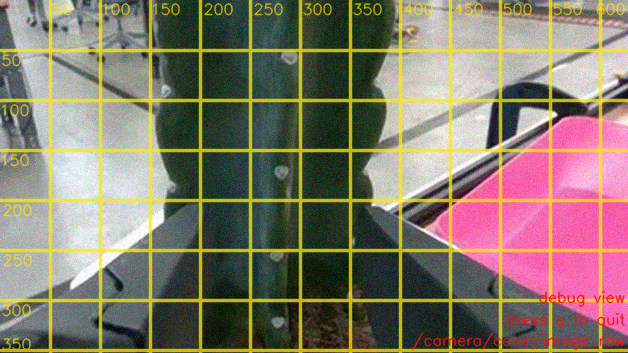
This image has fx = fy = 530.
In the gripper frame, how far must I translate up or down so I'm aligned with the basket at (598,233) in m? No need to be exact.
down 0.16

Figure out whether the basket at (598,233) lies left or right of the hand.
right

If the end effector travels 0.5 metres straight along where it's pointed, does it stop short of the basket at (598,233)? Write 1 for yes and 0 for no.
0

